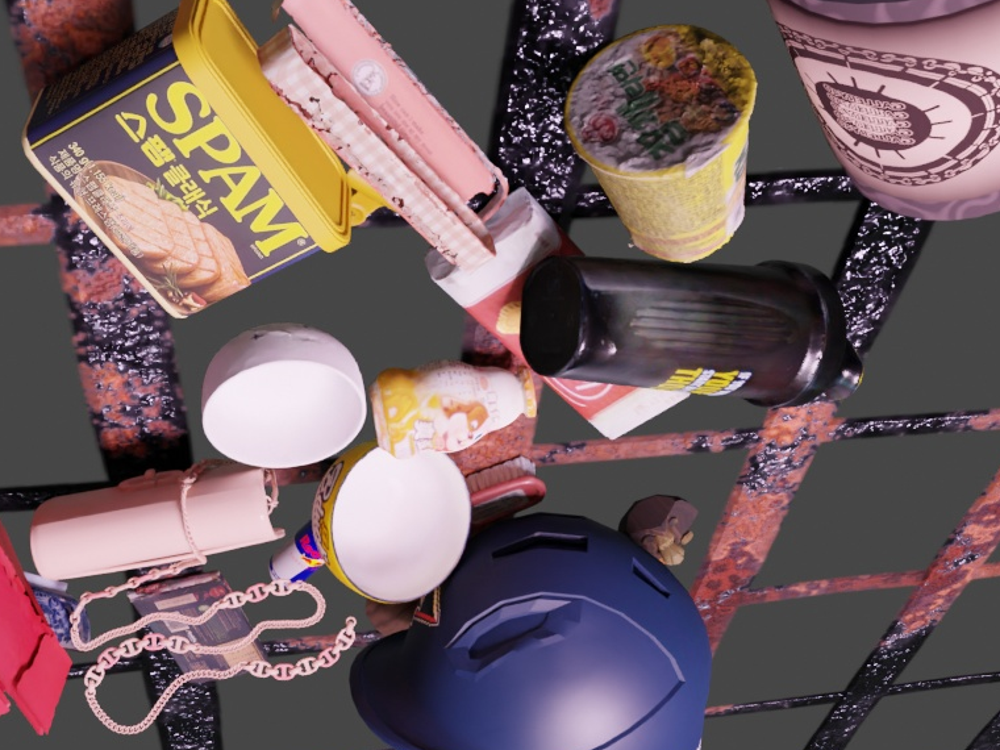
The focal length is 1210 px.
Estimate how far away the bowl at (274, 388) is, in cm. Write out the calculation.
Opposite edges: (202, 396), (366, 396)
Physical span across the line of sight ≈ 10.6 cm
Span in pixels = 366 - 202 = 164 px
Depth = focal length × physical span / span in pixels = 1210 × 10.6 / 164 = 78.2 cm
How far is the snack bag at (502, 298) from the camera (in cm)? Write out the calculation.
Opposite edges: (485, 221), (648, 420)
Physical span across the line of sight ≈ 16.9 cm
Span in pixels = √((648 - 485)² + (420 - 221)²) = 257 px
Depth = focal length × physical span / span in pixels = 1210 × 16.9 / 257 = 79.6 cm
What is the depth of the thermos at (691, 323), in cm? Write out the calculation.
Opposite edges: (520, 334), (851, 342)
Physical span across the line of sight ≈ 20.4 cm
Span in pixels = √((851 - 520)² + (342 - 334)²) = 331 px
Depth = focal length × physical span / span in pixels = 1210 × 20.4 / 331 = 74.6 cm
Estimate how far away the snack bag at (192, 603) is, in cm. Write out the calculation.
Opposite edges: (174, 577), (224, 669)
Physical span across the line of sight ≈ 8.8 cm
Span in pixels = √((224 - 174)² + (669 - 577)²) = 105 px
Depth = focal length × physical span / span in pixels = 1210 × 8.8 / 105 = 101.4 cm
